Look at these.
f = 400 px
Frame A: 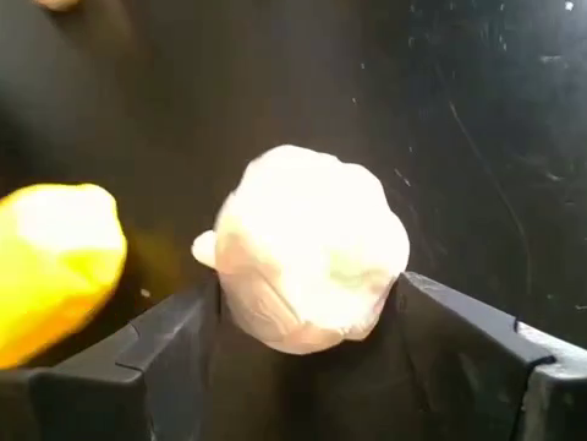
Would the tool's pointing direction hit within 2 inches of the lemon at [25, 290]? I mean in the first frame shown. no
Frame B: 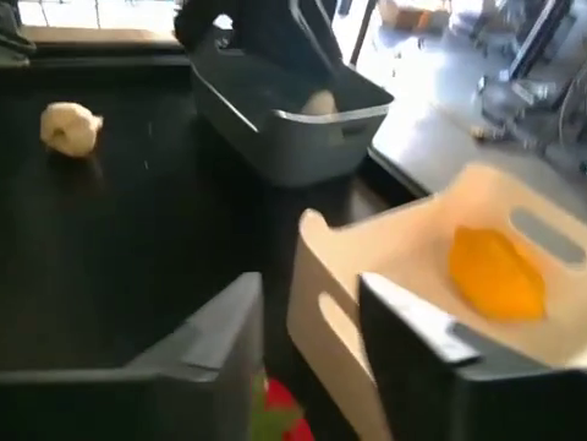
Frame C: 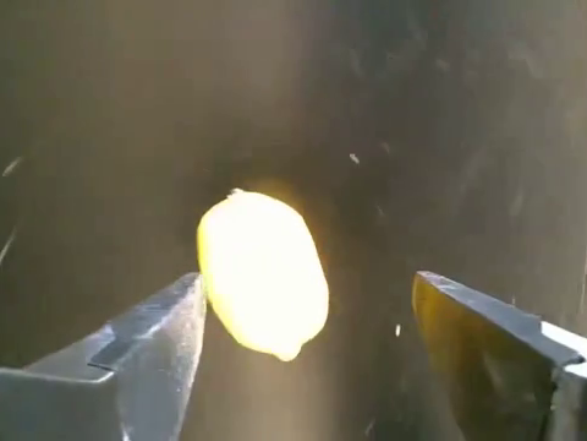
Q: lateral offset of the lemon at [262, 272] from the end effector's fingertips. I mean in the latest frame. left 0.7 inches
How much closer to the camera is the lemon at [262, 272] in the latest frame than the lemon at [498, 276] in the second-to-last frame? 4.7 inches
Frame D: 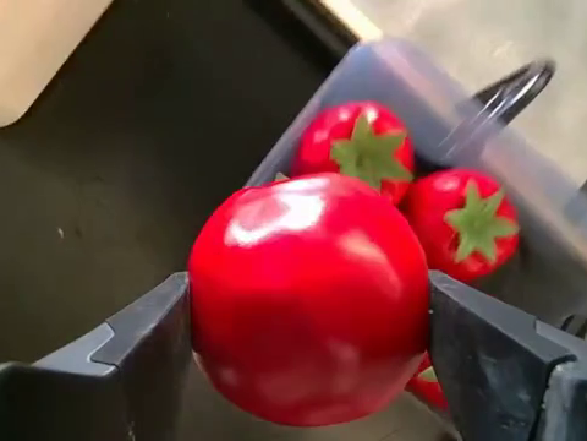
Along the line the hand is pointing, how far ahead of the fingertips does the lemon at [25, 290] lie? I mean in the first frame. 0.7 inches
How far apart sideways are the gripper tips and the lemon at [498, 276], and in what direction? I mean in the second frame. right 5.3 inches
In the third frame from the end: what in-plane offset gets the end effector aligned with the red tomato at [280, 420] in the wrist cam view left 0.4 inches, down 2.8 inches
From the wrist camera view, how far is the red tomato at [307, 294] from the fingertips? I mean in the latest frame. 0.9 inches
